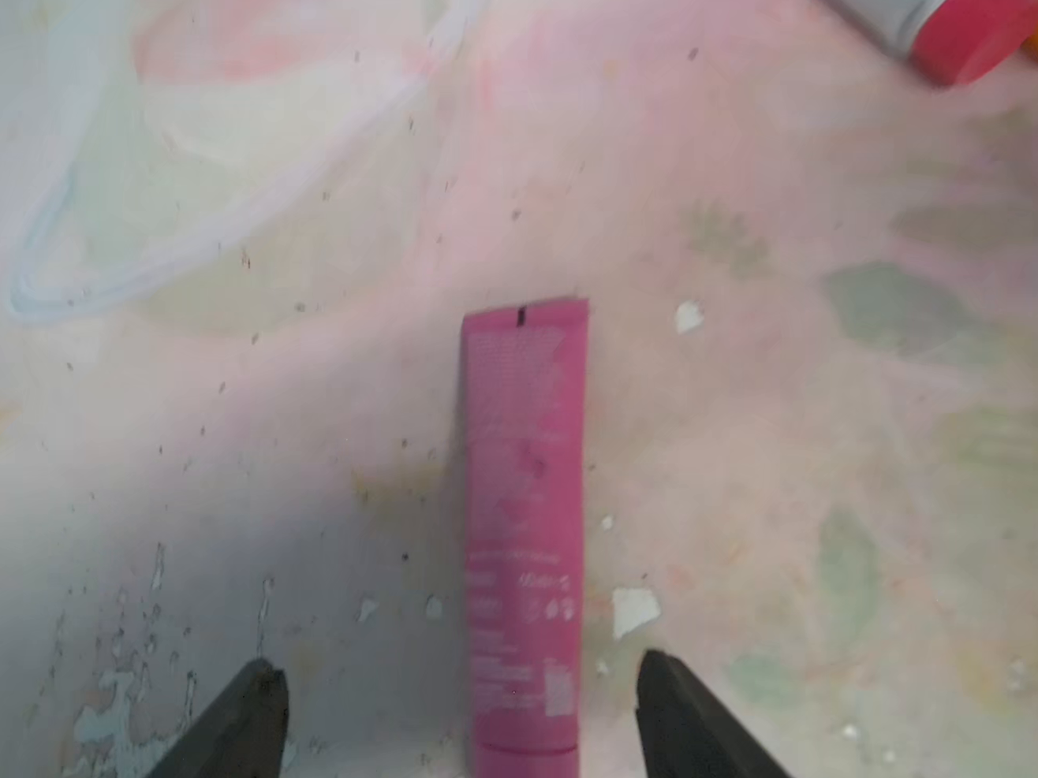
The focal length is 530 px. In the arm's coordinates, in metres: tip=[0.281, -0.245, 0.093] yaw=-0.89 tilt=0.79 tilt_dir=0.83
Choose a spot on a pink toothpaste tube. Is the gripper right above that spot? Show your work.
Pink toothpaste tube: at (521, 345)
Spot straight below the gripper: (498, 606)
Error right in the picture ≈ 0.010 m
Error up in the picture ≈ 0.077 m
Picture right, in the arm's axes = (cos(yaw), sin(yaw)) = (cos(-0.89), sin(-0.89)) = (0.629, -0.777)
Picture up, in the arm's axes = (-sin(yaw), cos(yaw)) = (0.777, 0.629)
Move = error right * picture right + error up * picture up = 0.010 * (0.629, -0.777) + 0.077 * (0.777, 0.629) = (0.066, 0.041) m
New position = tip + move = (0.281, -0.245) + (0.066, 0.041) = (0.347, -0.204) m
Length of the move = sqrt(0.066^2 + 0.041^2) = 0.078 m
Lined up (within 0.02 m)? 0.078 >= 0.02, so no
